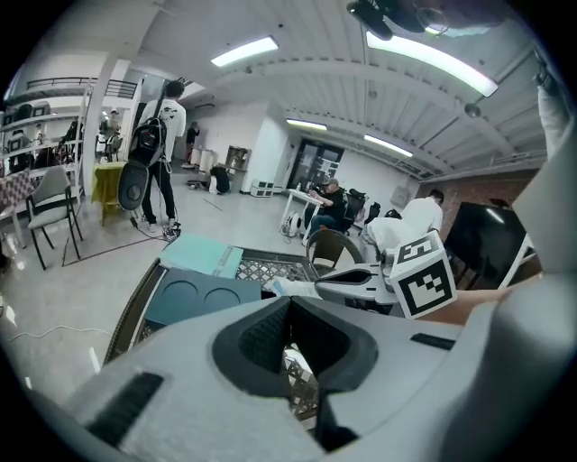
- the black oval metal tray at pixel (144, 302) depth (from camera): Black oval metal tray not found.
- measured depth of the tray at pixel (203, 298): 0.25 m.
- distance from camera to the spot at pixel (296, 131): 4.43 m.
